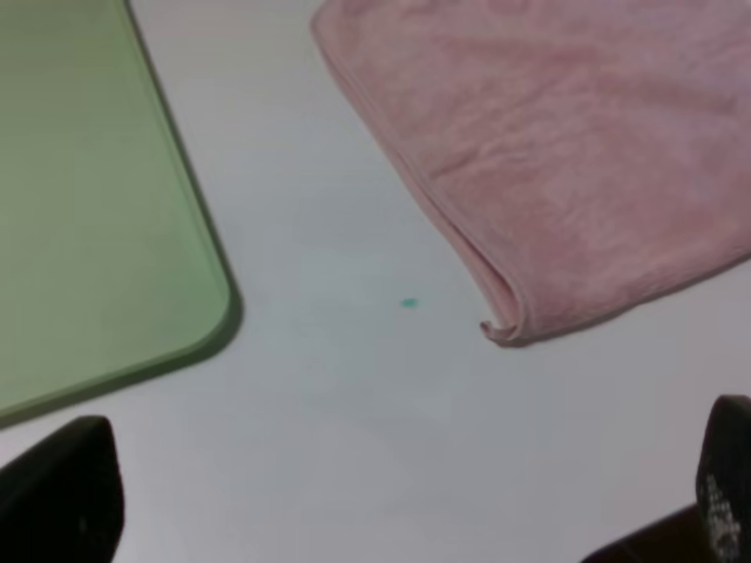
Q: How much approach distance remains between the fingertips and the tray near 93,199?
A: 32.3 cm
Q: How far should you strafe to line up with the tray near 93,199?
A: Left 17.8 cm
